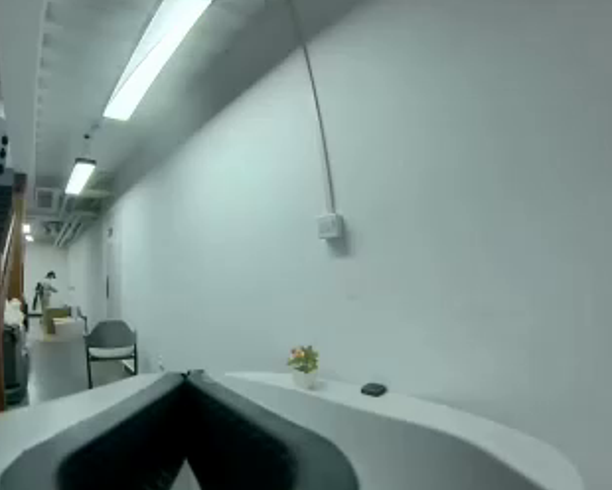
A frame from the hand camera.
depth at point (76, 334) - 328.5 cm
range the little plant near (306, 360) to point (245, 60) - 149.8 cm
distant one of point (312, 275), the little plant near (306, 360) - point (312, 275)
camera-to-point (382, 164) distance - 104.6 cm
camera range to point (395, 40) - 96.9 cm
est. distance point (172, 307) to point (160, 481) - 217.2 cm
